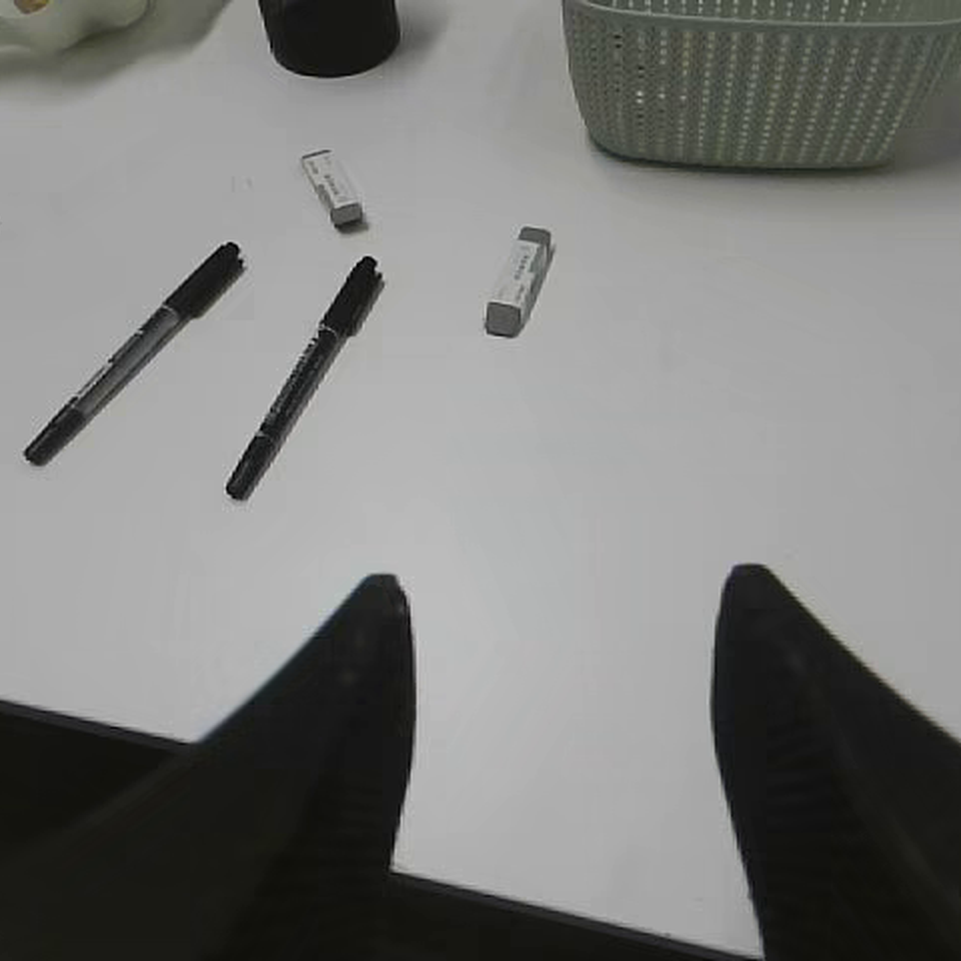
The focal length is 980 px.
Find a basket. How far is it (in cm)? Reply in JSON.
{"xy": [775, 81], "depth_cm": 47.2}
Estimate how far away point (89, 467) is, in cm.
41.1
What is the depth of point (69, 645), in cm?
36.6
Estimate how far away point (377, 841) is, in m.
0.10
